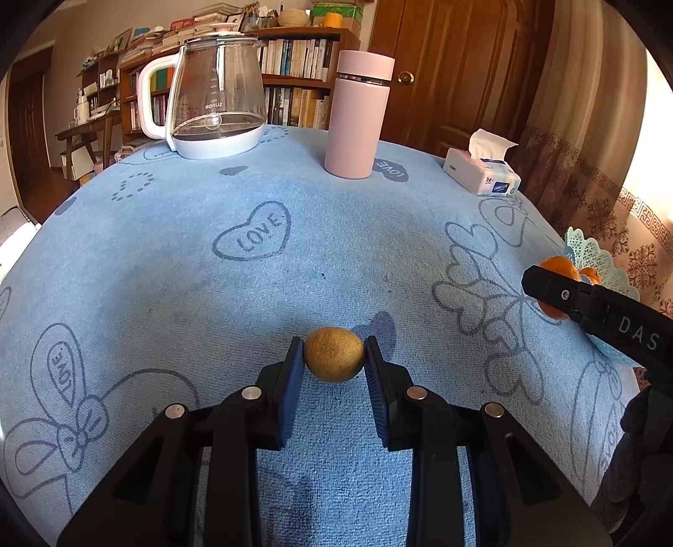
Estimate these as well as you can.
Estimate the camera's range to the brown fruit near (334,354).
Around 10.7 cm
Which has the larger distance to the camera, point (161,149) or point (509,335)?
Point (161,149)
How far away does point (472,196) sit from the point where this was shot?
Around 34.4 cm
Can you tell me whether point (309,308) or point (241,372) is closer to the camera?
Point (241,372)
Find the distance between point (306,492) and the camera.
Around 8.7 cm
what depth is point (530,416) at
Around 11.9 cm
